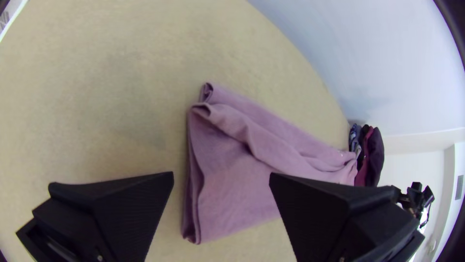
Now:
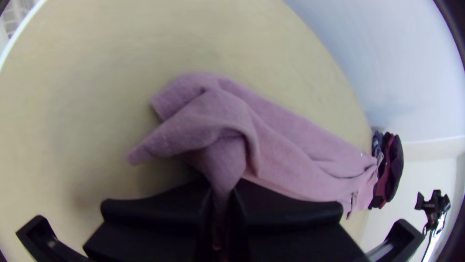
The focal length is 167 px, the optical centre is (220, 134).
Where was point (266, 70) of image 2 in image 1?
[196, 63]
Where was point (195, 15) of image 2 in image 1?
[126, 20]
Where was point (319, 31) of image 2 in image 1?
[282, 22]
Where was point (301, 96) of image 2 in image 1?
[242, 87]
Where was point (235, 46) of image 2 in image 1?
[162, 44]
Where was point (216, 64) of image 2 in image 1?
[138, 64]
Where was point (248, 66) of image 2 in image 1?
[174, 62]
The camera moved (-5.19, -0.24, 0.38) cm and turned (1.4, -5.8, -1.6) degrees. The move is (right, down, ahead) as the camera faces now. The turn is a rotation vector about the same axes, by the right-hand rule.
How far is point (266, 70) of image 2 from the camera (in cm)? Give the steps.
Match in image 1: (196, 63)
Lens distortion: too large to triangulate
Estimated depth ≈ 15.4 cm
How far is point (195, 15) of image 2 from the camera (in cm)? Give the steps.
Match in image 1: (126, 20)
Lens distortion: too large to triangulate
Estimated depth ≈ 11.9 cm
